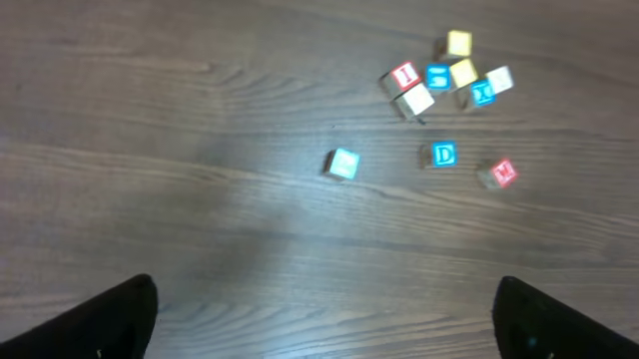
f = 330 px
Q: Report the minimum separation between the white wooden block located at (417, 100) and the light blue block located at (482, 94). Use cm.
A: 5.5
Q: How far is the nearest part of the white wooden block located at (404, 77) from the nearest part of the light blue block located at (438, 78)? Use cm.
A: 0.9
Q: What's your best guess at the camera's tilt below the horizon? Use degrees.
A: 79
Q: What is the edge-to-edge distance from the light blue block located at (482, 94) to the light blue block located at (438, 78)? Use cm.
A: 3.0
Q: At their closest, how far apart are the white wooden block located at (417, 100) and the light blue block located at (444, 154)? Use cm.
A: 4.0
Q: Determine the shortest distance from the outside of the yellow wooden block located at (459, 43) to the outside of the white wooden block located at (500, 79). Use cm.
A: 3.4
